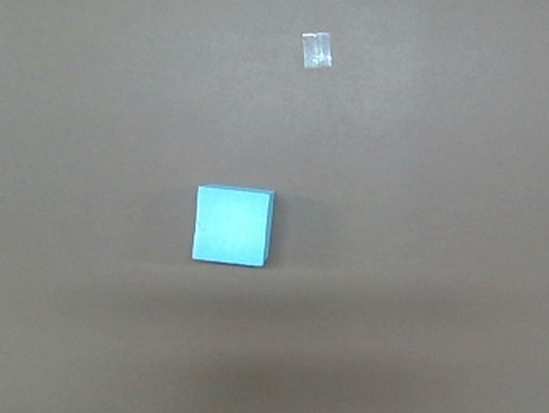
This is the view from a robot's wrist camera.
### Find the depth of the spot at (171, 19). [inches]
21.7 inches

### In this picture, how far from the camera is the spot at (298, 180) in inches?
21.8 inches

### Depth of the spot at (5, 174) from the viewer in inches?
22.5 inches

